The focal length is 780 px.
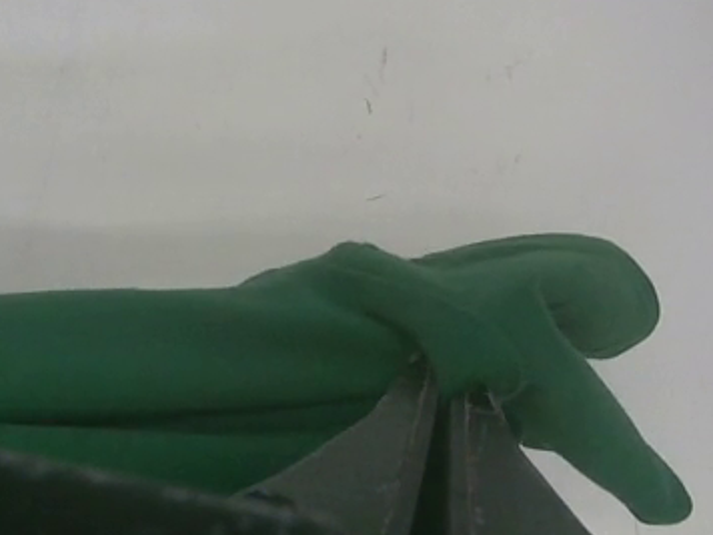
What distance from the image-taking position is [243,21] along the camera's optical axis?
444 millimetres

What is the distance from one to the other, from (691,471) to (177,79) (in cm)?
32.4

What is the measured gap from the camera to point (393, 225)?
1.299 feet

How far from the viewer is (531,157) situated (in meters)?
0.41

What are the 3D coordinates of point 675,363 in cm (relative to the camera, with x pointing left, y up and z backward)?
(-15.1, -4.5, -36.7)

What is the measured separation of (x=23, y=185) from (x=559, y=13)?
0.31m

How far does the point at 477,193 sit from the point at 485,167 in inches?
0.62

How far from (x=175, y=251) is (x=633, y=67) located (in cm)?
26.4

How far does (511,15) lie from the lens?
0.44 meters

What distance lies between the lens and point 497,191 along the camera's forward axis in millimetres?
401

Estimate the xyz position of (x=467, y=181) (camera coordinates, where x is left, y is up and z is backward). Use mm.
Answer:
(-60, 44, -403)

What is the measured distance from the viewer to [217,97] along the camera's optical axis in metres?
0.43

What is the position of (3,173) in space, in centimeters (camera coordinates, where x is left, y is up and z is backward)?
(18.3, 4.9, -41.7)

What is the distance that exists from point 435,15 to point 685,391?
0.24m

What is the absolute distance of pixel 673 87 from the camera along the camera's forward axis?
1.378 ft

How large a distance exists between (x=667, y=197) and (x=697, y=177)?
0.02m

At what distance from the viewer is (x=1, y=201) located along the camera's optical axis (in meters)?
0.41

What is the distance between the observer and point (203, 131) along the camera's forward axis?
420mm
